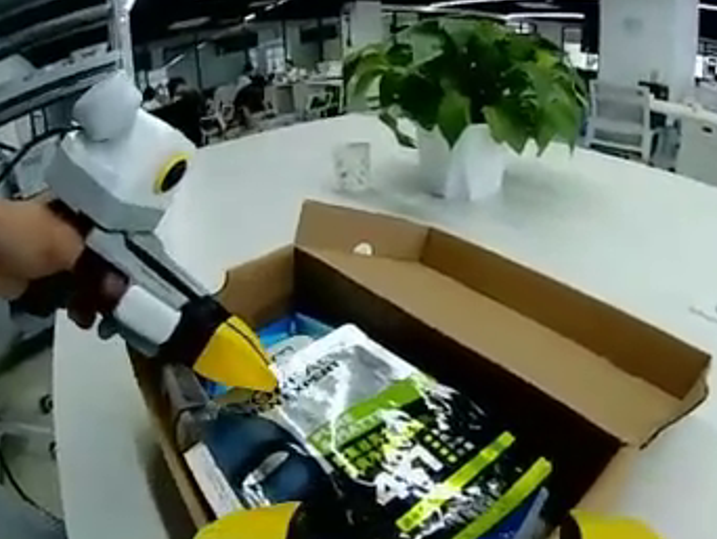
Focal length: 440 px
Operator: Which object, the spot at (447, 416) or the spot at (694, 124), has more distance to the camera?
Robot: The spot at (694, 124), I'd say.
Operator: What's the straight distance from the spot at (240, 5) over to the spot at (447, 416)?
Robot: It's about 7.14 meters.
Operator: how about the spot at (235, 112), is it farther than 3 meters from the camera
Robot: Yes
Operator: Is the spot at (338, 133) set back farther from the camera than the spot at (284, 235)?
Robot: Yes
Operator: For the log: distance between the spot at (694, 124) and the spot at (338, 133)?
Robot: I'd say 2.41 meters.
